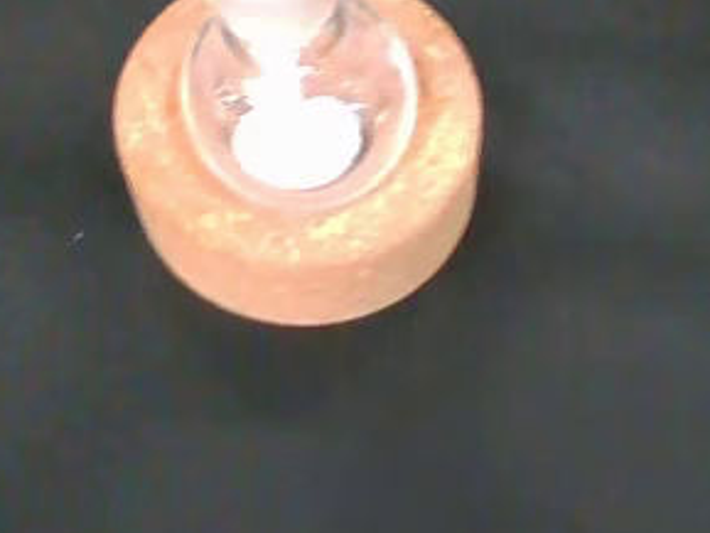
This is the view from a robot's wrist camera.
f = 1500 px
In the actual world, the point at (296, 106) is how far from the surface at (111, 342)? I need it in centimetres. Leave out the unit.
6.8
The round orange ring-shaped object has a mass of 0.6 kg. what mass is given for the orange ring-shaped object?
0.6 kg
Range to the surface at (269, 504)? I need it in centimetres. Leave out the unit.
31.6
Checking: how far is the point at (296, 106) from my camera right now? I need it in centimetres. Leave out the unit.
31.1
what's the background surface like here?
It's a plain, dark grey to black surface, slightly blurry.
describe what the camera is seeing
A round, orange-tan ring or holder with a shiny, clear glass-like piece in its centre and a bright white glare, seen against a dark background.
